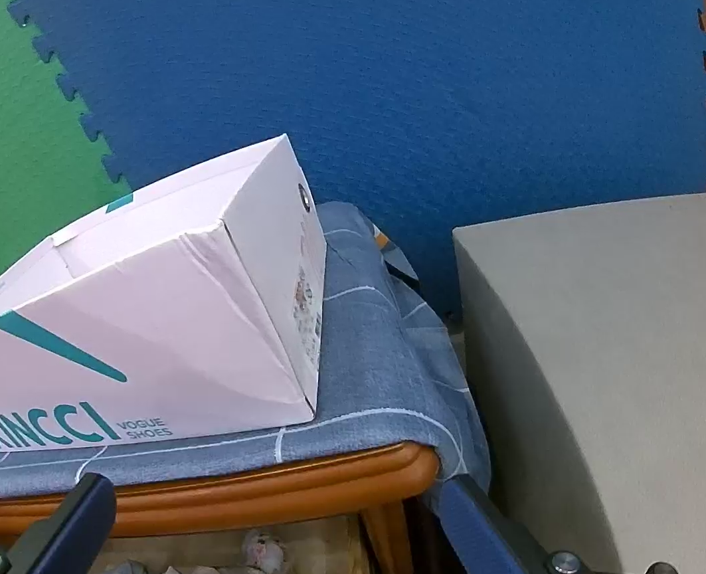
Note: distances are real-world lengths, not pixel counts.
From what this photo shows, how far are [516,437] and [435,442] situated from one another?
0.539 feet

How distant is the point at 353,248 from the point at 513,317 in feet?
0.53

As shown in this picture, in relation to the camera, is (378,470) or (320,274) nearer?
(378,470)

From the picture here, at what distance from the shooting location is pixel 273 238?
21.8 centimetres

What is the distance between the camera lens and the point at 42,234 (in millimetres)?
535

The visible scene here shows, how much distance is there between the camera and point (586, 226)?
1.248 ft

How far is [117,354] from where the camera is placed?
173 millimetres

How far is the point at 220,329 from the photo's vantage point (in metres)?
0.17

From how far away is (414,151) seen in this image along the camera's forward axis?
51.5 centimetres

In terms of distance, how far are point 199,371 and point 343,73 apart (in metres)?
0.42

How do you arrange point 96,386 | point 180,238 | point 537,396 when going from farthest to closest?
point 537,396 → point 96,386 → point 180,238

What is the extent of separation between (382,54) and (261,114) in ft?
0.56

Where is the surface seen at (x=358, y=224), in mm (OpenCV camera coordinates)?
(7, -71, 461)

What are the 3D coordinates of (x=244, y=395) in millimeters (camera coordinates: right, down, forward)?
(-52, 53, 189)

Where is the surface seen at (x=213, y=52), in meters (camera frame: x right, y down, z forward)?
(-0.155, -0.302, 0.430)

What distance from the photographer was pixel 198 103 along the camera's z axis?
18.28 inches

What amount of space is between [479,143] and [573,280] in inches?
10.56

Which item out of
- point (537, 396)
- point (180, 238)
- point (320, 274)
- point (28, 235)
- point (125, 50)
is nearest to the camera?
point (180, 238)

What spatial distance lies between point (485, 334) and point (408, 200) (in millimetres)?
237

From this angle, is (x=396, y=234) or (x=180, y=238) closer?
(x=180, y=238)

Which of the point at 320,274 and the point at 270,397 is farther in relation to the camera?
the point at 320,274

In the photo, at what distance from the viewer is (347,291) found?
309mm

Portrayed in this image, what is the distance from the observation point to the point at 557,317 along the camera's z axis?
0.909 ft
